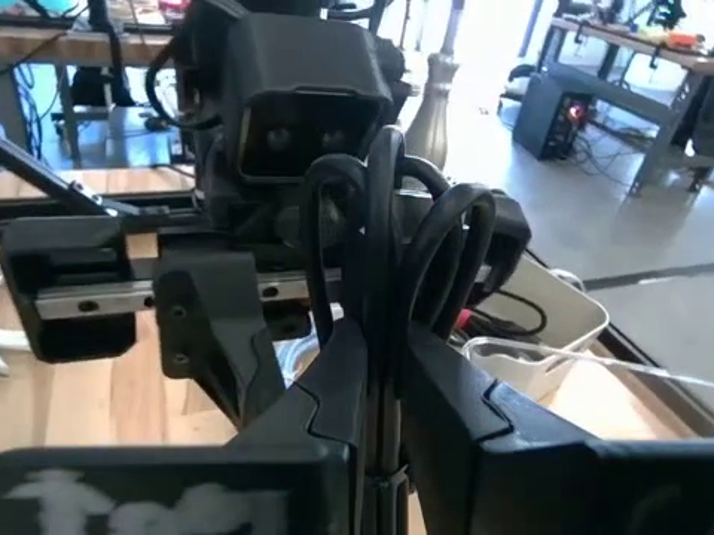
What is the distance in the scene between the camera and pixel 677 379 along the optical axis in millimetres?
486

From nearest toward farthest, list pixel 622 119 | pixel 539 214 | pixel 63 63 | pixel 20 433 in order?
pixel 20 433, pixel 63 63, pixel 539 214, pixel 622 119

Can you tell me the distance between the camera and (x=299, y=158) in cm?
16.8

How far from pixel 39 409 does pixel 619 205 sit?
10.961 ft

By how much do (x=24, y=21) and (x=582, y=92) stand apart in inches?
126.88

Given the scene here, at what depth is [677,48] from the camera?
297.6 centimetres

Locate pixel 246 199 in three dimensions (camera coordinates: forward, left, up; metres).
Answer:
(0.168, 0.039, 0.024)

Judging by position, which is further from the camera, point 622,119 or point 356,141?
point 622,119

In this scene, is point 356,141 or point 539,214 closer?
point 356,141

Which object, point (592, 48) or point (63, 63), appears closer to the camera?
point (63, 63)

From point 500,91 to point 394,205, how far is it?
4.691 metres

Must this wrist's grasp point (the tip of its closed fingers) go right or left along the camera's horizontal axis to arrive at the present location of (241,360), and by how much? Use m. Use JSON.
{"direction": "left", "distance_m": 0.041}

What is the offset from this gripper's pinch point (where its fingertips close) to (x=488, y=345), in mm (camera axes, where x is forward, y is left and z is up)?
(287, -99, -45)

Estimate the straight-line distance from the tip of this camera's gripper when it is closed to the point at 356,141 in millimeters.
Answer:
84

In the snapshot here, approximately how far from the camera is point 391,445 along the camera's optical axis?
104 millimetres

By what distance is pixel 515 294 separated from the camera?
1.693 ft

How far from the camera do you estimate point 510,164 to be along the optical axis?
11.229 feet

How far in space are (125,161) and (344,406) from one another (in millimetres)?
2658

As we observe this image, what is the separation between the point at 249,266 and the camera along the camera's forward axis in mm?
148

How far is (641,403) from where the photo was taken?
47.1 centimetres

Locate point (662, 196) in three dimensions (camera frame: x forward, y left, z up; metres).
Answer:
(3.269, -2.044, 0.473)

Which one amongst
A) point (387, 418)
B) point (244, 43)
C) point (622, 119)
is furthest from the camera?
point (622, 119)

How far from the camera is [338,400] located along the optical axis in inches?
2.76

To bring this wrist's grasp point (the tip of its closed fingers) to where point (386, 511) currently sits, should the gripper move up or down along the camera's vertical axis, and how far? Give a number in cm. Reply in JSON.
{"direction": "down", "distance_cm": 3.7}

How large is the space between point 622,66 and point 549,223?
6.030ft

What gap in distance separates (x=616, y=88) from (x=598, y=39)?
2.076ft

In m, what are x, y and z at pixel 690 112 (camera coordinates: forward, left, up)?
(3.060, -2.095, 0.975)
